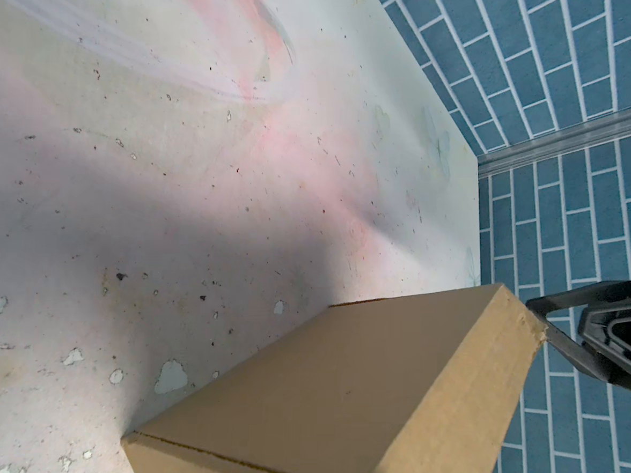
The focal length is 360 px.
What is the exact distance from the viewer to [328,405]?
14.0 cm

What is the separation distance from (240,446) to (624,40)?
0.75 m

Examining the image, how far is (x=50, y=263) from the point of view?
164 millimetres

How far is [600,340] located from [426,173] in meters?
0.40

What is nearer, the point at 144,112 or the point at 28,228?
the point at 28,228

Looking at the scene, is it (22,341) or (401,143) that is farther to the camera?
(401,143)

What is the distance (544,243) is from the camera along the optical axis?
74.8cm

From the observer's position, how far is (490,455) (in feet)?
0.46

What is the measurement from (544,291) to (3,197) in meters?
0.81

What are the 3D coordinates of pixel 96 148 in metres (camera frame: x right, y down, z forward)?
(-0.118, -0.043, 0.194)

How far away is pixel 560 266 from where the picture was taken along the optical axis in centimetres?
71.6

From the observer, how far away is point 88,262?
0.18 meters

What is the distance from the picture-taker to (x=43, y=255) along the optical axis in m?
0.16

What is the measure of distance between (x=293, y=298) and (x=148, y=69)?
6.98 inches

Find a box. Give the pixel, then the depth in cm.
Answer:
(342, 389), 15.0 cm

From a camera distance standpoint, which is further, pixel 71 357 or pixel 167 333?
pixel 167 333

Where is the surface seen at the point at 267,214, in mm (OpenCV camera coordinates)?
(-40, -13, 288)

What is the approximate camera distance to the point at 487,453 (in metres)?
0.14
